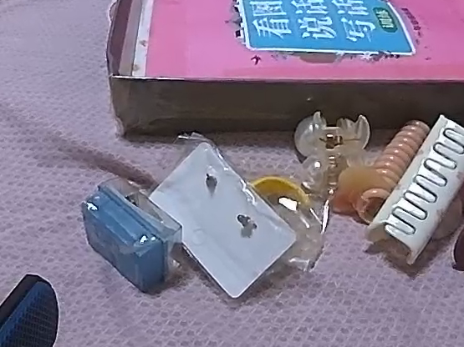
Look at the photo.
If the camera rolled a half turn around its lens axis, which side of the image would the small blue box at 133,236 be on, right or left?
=> right
Would shoving the white comb clip leftward bring it closer to the middle of the picture?
=> yes
